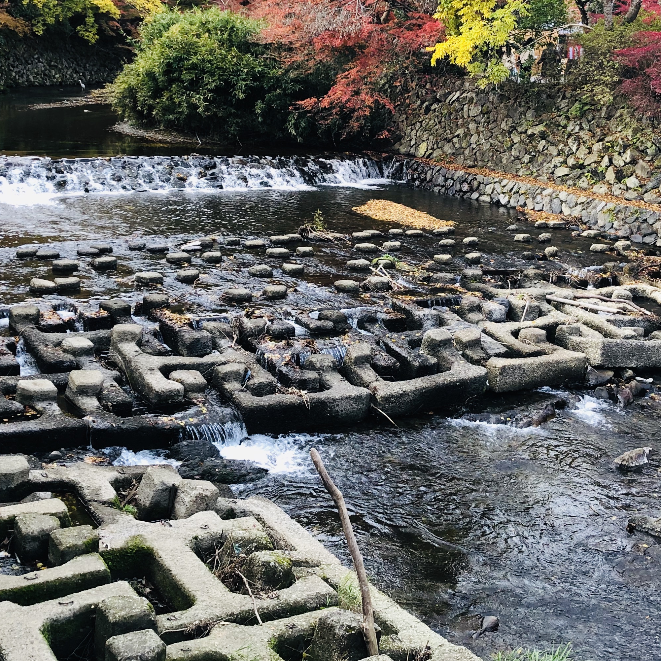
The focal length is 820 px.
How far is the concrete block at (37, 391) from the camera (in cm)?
692.6
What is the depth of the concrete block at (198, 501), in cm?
546.5
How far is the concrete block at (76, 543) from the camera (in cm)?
465.6
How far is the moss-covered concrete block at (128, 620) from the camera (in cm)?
401.2
